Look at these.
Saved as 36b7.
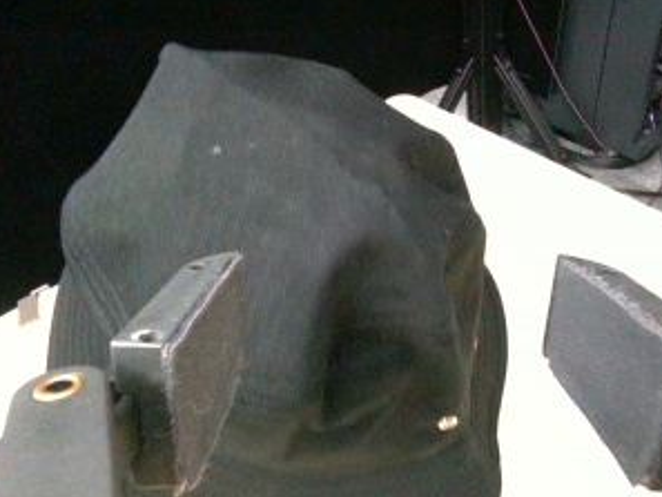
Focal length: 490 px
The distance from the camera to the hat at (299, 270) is 5.9in.
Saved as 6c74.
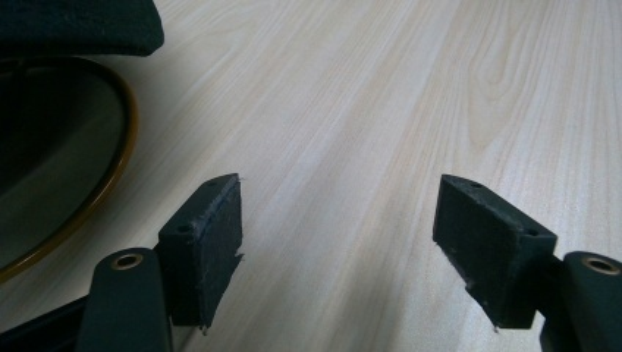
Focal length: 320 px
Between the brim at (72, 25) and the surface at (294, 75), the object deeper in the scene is the surface at (294, 75).
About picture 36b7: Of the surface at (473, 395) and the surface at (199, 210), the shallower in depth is the surface at (199, 210).
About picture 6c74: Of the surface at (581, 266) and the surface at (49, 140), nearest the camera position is the surface at (581, 266).
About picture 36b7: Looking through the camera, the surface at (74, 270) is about 6.8in away.
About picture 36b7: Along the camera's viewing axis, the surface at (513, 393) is 13.0in out.
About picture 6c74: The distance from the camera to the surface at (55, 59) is 8.1in.
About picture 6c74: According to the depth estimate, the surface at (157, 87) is 7.6in from the camera.
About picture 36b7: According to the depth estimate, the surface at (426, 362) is 6.8in from the camera.
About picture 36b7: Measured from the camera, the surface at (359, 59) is 50.8in away.
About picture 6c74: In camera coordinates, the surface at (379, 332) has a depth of 4.6in.
